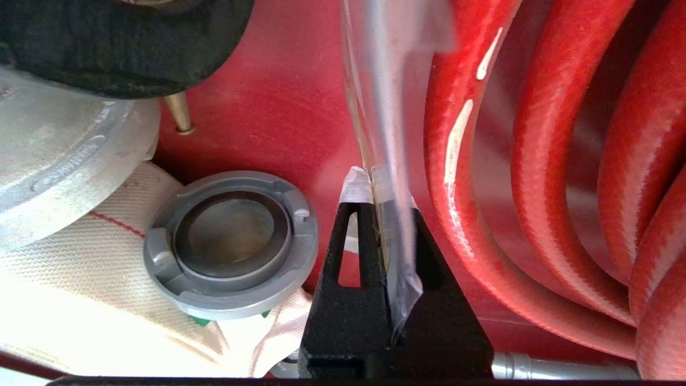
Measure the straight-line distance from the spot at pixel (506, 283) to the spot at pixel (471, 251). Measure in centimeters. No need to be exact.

3

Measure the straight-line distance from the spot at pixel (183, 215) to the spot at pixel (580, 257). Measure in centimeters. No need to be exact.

22

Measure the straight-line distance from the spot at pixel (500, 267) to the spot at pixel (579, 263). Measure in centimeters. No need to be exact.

3

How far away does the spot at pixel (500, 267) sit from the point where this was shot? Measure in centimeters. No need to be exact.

17

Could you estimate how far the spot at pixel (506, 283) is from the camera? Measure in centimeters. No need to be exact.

17

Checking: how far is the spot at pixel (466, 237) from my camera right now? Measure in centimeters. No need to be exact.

16

